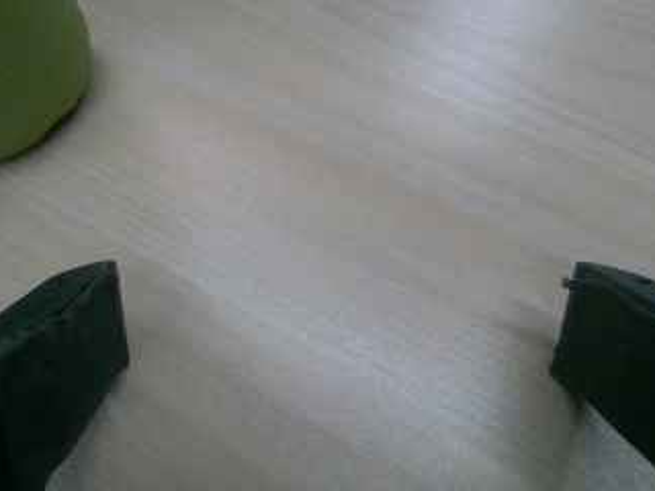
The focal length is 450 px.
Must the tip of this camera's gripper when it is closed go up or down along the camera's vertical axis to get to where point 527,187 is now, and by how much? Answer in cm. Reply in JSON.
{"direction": "up", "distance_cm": 2.2}

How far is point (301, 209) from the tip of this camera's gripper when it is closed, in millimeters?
18

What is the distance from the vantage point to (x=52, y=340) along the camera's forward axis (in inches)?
2.35

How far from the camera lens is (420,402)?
0.095 metres

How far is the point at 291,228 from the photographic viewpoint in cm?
11.1

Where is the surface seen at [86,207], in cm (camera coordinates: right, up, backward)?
(-6.2, 1.0, -11.0)

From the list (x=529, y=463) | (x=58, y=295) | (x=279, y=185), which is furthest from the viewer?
(x=279, y=185)

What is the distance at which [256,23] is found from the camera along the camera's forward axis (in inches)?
5.71

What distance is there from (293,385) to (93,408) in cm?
4.0

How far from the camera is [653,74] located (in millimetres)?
143

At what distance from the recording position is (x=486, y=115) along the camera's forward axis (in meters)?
0.132

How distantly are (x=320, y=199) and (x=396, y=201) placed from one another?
2.0 centimetres

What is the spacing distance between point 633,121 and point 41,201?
0.544 feet

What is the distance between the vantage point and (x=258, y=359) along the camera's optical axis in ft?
0.317

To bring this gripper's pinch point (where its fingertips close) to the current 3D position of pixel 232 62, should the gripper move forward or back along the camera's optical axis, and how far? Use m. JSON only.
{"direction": "forward", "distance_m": 0.024}

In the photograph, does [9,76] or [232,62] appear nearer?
[9,76]

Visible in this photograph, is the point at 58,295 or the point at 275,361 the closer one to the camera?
the point at 58,295

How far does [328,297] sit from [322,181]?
0.107ft

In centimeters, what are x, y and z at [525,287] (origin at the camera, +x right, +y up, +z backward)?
(4.7, -1.0, -10.8)

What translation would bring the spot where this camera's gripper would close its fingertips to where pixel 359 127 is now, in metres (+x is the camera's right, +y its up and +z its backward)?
(0.008, 0.040, -0.015)

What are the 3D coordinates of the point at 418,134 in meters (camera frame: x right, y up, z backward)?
(0.025, 0.031, -0.127)

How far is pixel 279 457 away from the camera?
0.088 metres

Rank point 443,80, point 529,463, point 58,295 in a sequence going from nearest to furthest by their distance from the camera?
point 58,295
point 529,463
point 443,80

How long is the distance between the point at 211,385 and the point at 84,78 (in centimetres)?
9.0

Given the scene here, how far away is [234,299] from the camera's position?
0.335ft

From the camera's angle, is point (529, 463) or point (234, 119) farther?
point (234, 119)

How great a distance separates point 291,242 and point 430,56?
3.09 inches
